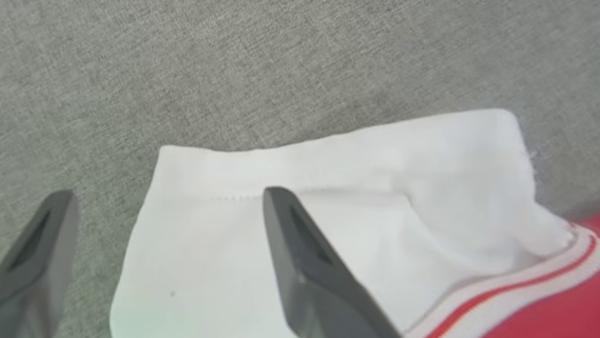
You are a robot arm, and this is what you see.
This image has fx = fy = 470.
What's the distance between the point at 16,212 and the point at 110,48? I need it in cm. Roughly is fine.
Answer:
Best guess: 7 cm.
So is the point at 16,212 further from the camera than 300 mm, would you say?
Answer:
no
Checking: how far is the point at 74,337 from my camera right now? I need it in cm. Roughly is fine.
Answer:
Somewhere near 15 cm.
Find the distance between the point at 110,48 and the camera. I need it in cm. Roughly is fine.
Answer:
Around 16 cm.
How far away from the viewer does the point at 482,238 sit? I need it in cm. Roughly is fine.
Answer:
The camera is 17 cm from the point at 482,238.
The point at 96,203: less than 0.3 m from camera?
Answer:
yes
